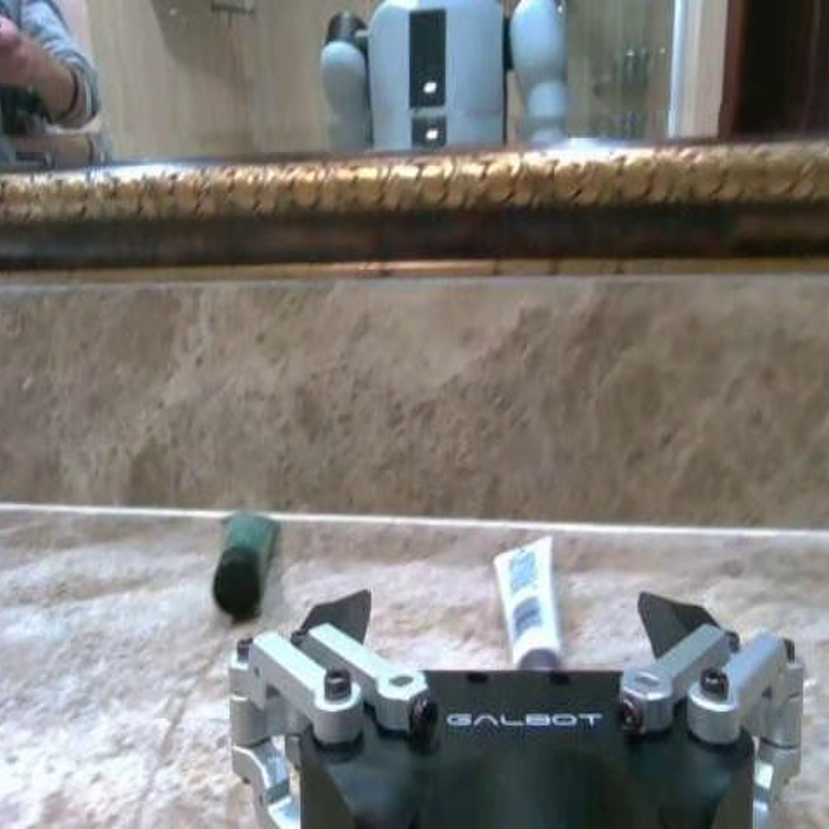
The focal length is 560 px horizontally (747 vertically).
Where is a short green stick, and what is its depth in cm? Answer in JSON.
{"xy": [244, 560], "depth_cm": 29.5}
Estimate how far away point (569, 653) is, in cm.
26.8
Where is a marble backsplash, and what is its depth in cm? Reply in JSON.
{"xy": [472, 398], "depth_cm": 36.6}
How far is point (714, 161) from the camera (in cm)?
31.3
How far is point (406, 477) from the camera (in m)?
0.381
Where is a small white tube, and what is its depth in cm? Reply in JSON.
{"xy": [527, 601], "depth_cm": 26.8}
